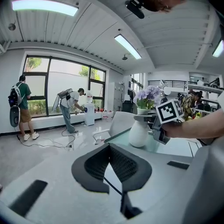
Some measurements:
Q: I need the actual distance from the spot at pixel (104,91) to the vase located at (139,131), not the on-screen one. I need it in m. A rough figure will do. Reply in plain English.
A: The real-world distance between the spot at pixel (104,91) and the vase located at (139,131) is approximately 3.3 m.
Q: Find the depth of the spot at pixel (76,82). I need it in m. A rough figure will do. Reply in plain English.
A: Relative to the camera, the spot at pixel (76,82) sits at a depth of 2.3 m.
Q: What's the distance between the spot at pixel (99,95) and the spot at pixel (59,83) in m? A rough figure will do. Reply in plain English.
A: As the crow flies, the spot at pixel (99,95) to the spot at pixel (59,83) is 1.9 m.
Q: What's the camera's distance to the spot at pixel (99,95) in m? A rough figure will do. Reply in plain English.
A: The camera is separated from the spot at pixel (99,95) by 3.3 m.
Q: Taking depth into account, what's the distance between the spot at pixel (85,67) and the spot at pixel (140,128) in m? A rough figure will do. Reply in plain English.
A: The direct distance between the spot at pixel (85,67) and the spot at pixel (140,128) works out to 3.2 m.
